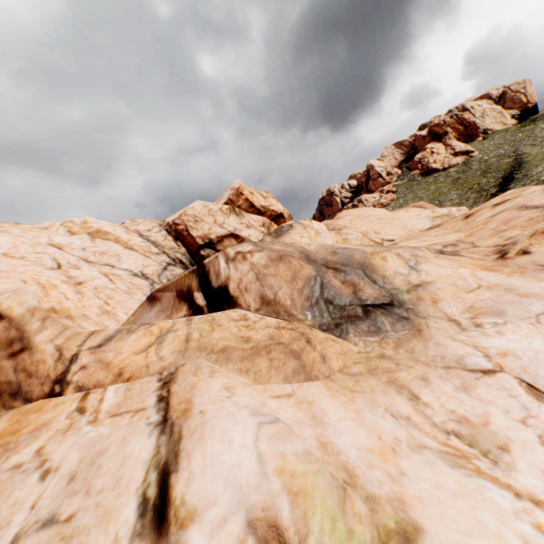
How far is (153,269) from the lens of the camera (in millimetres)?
18219

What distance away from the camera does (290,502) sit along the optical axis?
12.0 feet

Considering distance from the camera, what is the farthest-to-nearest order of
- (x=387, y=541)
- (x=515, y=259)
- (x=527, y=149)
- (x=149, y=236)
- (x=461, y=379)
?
(x=527, y=149) > (x=149, y=236) > (x=515, y=259) > (x=461, y=379) > (x=387, y=541)

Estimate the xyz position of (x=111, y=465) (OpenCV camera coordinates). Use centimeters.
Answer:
(-241, 291, 410)

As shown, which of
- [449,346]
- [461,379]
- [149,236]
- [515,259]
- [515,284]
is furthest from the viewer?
[149,236]

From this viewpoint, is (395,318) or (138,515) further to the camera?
(395,318)

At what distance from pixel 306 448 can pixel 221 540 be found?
159 cm

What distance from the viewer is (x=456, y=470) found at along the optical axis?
4.59m

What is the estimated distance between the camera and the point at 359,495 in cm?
421

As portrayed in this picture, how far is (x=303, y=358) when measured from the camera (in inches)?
295

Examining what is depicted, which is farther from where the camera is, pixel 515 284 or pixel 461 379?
pixel 515 284

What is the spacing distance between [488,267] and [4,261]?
61.4 feet

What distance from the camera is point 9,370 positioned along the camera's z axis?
7145mm

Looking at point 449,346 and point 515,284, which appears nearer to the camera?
point 449,346

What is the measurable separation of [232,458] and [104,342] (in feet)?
17.3

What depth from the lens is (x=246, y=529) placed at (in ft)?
11.0

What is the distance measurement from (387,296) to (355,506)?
698cm

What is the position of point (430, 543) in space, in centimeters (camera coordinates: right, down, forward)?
(205, 351, 352)

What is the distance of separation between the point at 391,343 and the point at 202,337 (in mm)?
5370

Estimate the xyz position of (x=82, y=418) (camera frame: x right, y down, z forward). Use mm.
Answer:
(-3795, 2929, 5434)

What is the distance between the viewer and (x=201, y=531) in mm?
3328

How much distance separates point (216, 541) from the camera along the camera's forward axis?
326cm

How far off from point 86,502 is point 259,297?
252 inches
